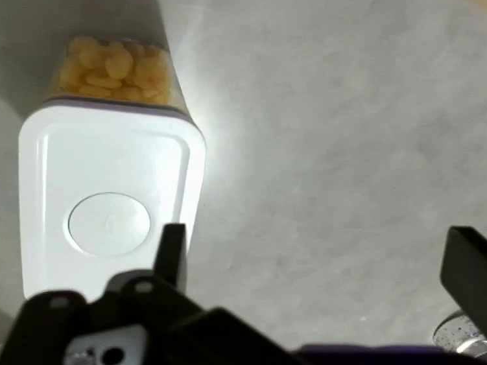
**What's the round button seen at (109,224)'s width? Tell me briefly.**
Just about 49 mm.

